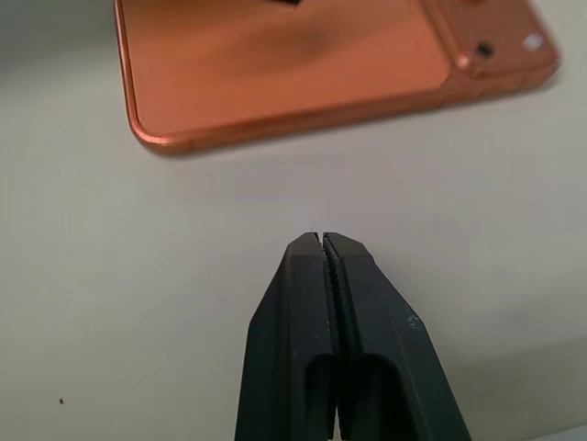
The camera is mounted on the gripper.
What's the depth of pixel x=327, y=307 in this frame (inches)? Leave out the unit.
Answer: 2.6
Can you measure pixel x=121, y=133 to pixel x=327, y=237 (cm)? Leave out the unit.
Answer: 8.6
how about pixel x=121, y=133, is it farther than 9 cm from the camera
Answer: yes
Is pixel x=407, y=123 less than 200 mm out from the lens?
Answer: yes
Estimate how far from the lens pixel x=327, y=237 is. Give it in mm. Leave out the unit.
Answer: 88
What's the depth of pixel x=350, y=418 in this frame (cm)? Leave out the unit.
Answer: 6.4
